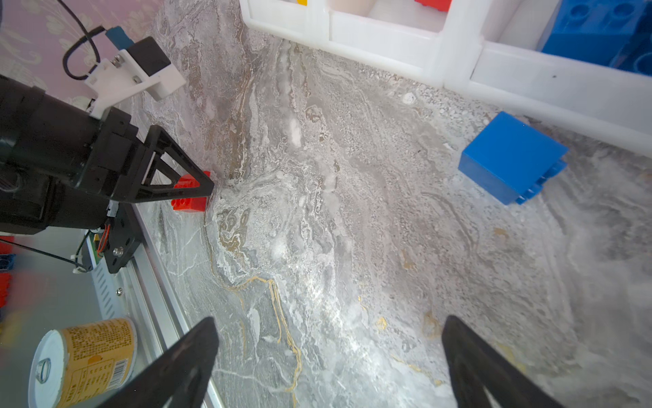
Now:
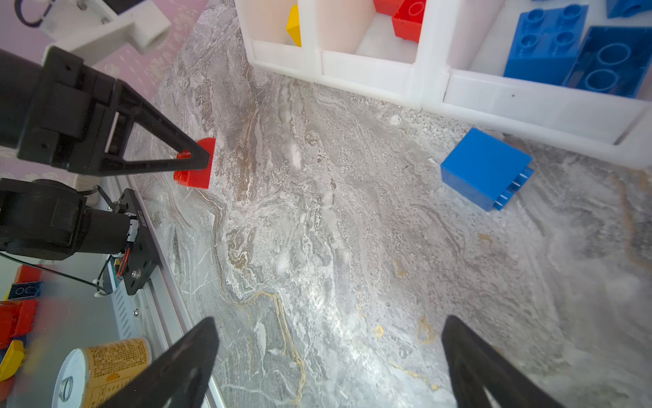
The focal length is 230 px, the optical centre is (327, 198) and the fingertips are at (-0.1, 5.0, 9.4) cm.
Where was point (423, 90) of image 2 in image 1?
[447, 65]
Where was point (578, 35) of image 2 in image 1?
[638, 9]
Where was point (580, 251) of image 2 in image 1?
[603, 251]
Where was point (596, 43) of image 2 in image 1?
[650, 20]
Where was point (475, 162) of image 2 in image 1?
[504, 152]
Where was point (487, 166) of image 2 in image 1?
[516, 156]
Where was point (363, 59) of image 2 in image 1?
[380, 24]
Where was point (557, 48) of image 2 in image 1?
[610, 23]
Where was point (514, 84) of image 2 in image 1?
[558, 63]
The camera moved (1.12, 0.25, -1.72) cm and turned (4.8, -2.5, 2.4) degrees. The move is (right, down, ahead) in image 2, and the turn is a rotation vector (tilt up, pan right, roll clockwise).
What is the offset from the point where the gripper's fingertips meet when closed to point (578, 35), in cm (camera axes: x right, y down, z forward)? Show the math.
Same point in image 1: (638, 9)
Lens distortion: small
Without the rotation = (638, 9) rotated by (-4.8, 2.5, -2.4) degrees = (638, 17)
Disparity in x = 638 - 578 = 60 px
Pixels from centre = 638 - 327 = 311 px
Depth = (focal length × move right - pixels from centre × move ahead) / disparity = (230 × 1.12 - 311 × (-1.72)) / 60 = (257.6 - (-534.92)) / 60 = 792.52 / 60 = 13.2 cm
Right of the camera ≈ 14.5 cm
Down from the camera ≈ -8.8 cm
Offset = (right, down, depth) - fingertips = (14.5, -8.8, 13.2) - (-0.1, 5.0, 9.4) = (14.6, -13.8, 3.8) cm
Between the fingers? no
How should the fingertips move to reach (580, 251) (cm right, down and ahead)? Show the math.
Same point in image 1: (603, 251)
Lens distortion: small
Without the rotation = (603, 251) rotated by (-4.8, 2.5, -2.4) degrees = (638, 263)
Disparity in x = 638 - 580 = 58 px
Pixels from centre = 638 - 327 = 311 px
Depth = (focal length × move right - pixels from centre × move ahead) / disparity = (230 × 1.12 - 311 × (-1.72)) / 58 = (257.6 - (-534.92)) / 58 = 792.52 / 58 = 13.7 cm
Right of the camera ≈ 15.2 cm
Down from the camera ≈ 3.0 cm
Offset = (right, down, depth) - fingertips = (15.2, 3.0, 13.7) - (-0.1, 5.0, 9.4) = (15.3, -2.0, 4.3) cm
Between the fingers? no
